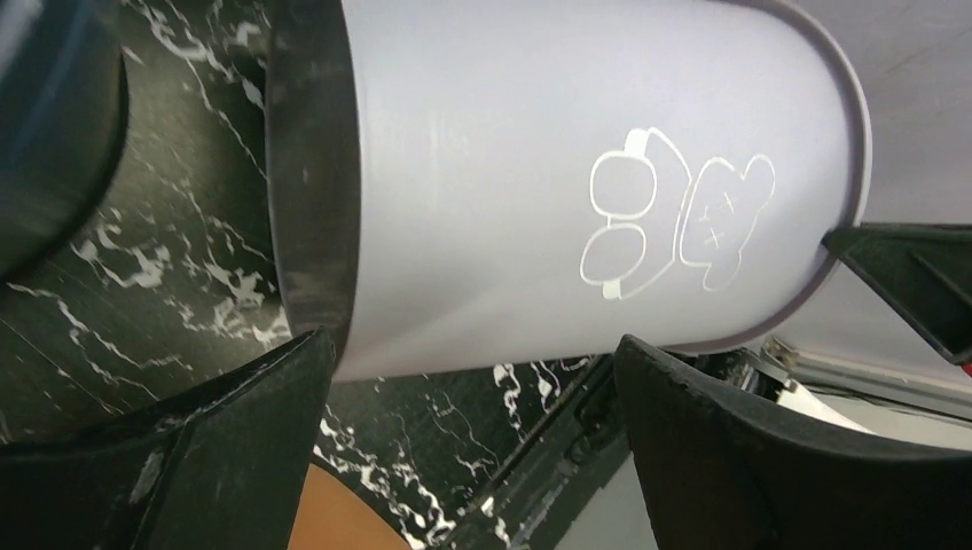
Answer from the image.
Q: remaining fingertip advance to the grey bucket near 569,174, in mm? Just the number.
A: 65
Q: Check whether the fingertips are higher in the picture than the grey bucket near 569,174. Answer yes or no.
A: No.
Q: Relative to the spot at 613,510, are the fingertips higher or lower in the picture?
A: Higher.
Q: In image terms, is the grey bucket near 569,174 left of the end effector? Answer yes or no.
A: No.
